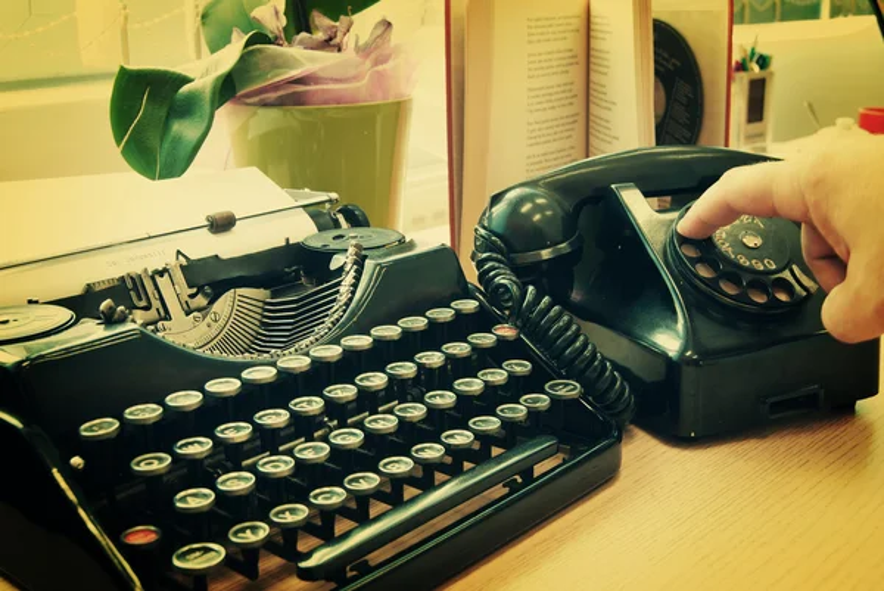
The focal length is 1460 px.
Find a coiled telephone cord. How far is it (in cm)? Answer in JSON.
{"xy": [551, 332], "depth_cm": 89.6}
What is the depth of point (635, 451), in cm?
87.9
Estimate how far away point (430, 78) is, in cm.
109.7
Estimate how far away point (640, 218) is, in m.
0.949
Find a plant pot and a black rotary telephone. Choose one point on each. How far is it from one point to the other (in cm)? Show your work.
Plant pot: at (329, 151), depth ≈ 103.9 cm
Black rotary telephone: at (665, 296), depth ≈ 91.4 cm
Difference across the image ≈ 24.3 cm
Depth difference = 103.9 - 91.4 = 12.5 cm
Straight-line distance = sqrt(difference across the image^2 + depth difference^2) = sqrt(24.3^2 + 12.5^2) = 27.3 cm
